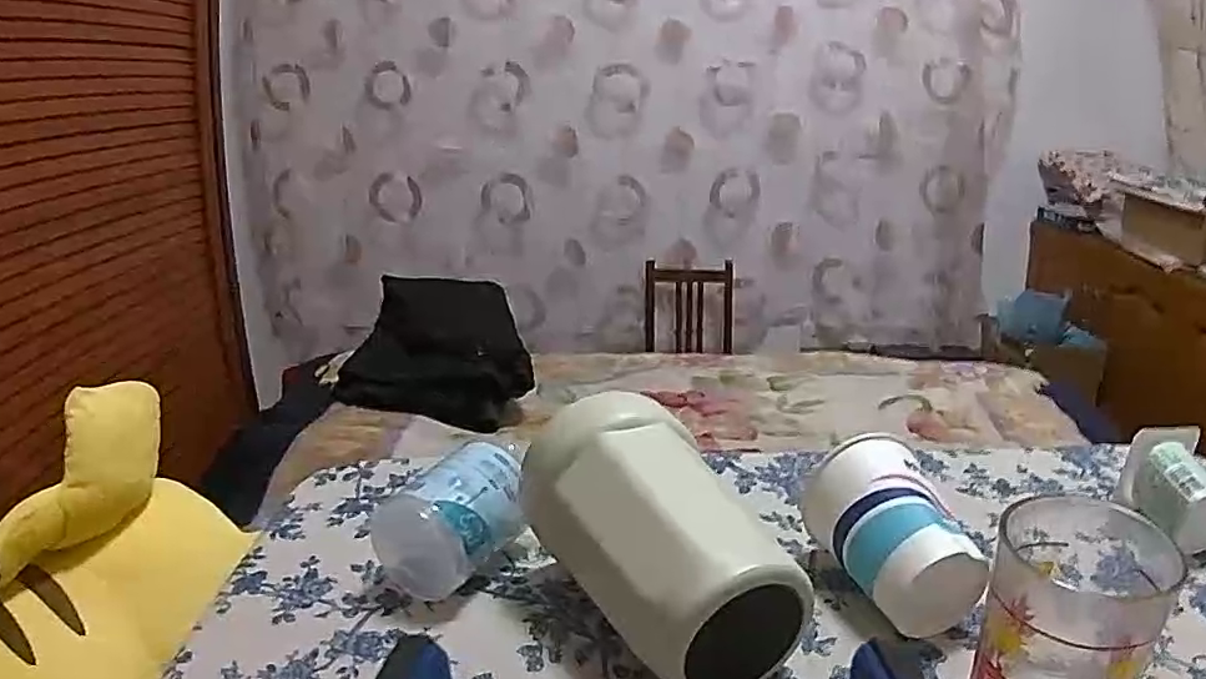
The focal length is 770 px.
In terms of depth, which comes first from the camera: the yellow plush seen at column 39, row 645 or the plastic bottle seen at column 455, row 516? -> the plastic bottle
Grasp planning: width of the paper cup seen at column 871, row 504? -> 2.1 inches
I'd like the distance from the camera to the paper cup seen at column 871, row 504. -> 13.3 inches
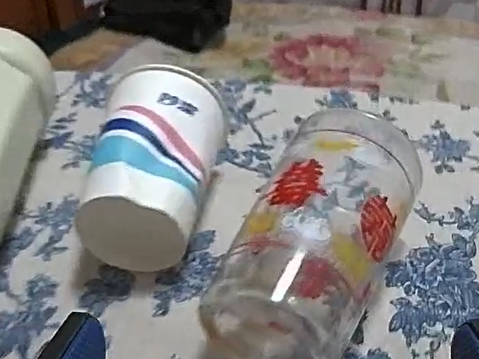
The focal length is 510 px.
I'd like the distance from the camera to the paper cup seen at column 165, row 128. -> 8.9 inches
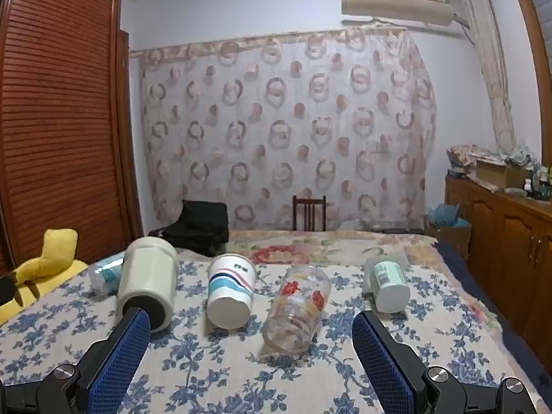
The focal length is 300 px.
I'd like the distance from the camera to the yellow plush seen at column 59, row 247. -> 27.0 inches
